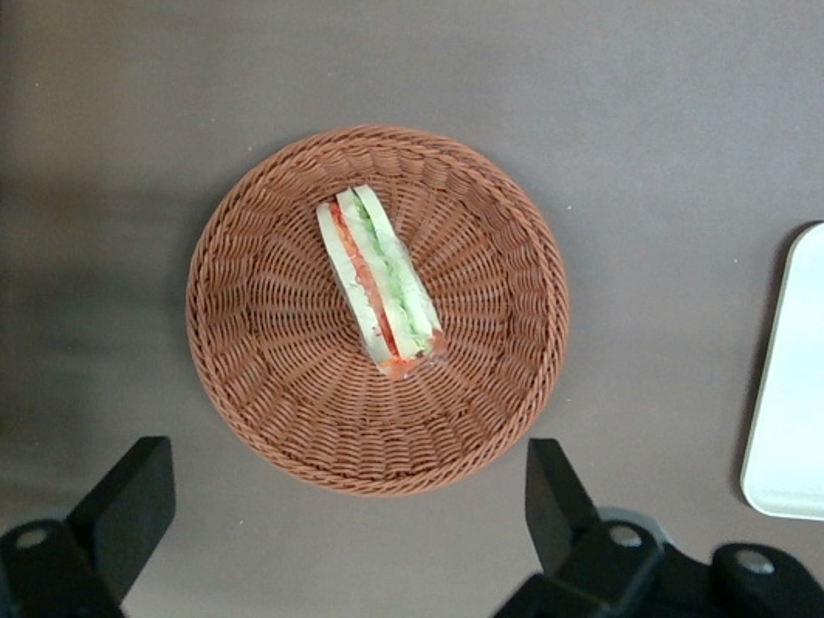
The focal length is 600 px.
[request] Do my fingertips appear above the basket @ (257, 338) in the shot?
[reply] no
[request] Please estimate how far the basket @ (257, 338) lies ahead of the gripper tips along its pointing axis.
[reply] 33.8 cm
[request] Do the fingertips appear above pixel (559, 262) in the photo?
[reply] no
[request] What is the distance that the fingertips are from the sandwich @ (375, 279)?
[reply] 26.5 cm
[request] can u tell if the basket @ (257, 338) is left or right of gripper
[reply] left
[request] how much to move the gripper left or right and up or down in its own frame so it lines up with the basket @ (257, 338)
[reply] 10.6 cm left, 7.6 cm down
